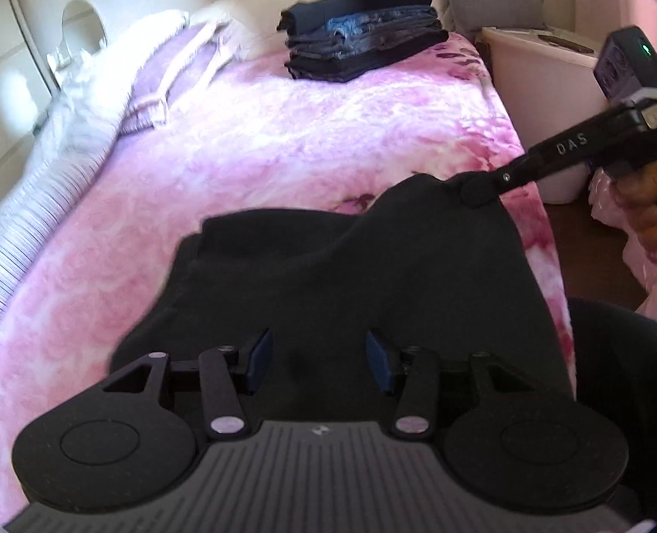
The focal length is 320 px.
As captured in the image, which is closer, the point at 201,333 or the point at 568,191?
the point at 201,333

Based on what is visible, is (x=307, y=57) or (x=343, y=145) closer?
(x=343, y=145)

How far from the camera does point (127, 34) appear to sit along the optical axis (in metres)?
0.623

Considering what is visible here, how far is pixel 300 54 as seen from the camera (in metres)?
0.562

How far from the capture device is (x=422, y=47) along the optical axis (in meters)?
0.544

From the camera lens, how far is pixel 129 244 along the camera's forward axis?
0.360m

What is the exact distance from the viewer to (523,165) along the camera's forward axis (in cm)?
18.5

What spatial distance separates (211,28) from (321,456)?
44.40 inches

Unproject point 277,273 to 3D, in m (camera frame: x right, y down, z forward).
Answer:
(-0.034, 0.005, 0.207)

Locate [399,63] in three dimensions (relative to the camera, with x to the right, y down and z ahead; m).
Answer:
(0.145, -0.404, 0.524)

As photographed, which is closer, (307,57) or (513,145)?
(513,145)

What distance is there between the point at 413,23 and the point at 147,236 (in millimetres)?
672

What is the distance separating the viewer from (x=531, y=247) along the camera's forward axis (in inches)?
8.32

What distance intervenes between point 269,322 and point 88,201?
23.49 inches

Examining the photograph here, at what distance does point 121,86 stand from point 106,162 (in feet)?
0.714

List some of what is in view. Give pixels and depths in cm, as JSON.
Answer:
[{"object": "pink floral blanket", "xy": [263, 149], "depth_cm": 41.3}, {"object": "black garment", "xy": [327, 276], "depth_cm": 20.0}]

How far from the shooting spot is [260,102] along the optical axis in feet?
1.814

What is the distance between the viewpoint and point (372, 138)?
356 mm
